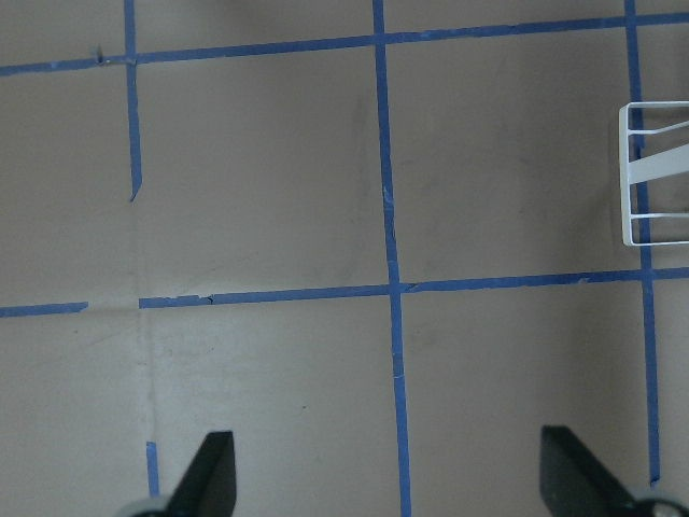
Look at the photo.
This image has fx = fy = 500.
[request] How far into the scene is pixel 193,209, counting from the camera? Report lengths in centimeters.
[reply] Pixel 193,209 sits 48.6 cm from the camera.
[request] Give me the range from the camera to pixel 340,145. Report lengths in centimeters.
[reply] Along the camera's viewing axis, pixel 340,145 is 48.0 cm out.
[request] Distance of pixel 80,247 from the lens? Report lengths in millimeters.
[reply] Relative to the camera, pixel 80,247 sits at a depth of 491 mm.
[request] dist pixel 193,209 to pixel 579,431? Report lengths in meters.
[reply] The straight-line distance between pixel 193,209 and pixel 579,431 is 0.428 m.
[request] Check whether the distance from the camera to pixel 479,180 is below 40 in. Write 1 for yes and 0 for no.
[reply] 1
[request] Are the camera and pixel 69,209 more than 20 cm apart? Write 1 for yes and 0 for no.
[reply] 1
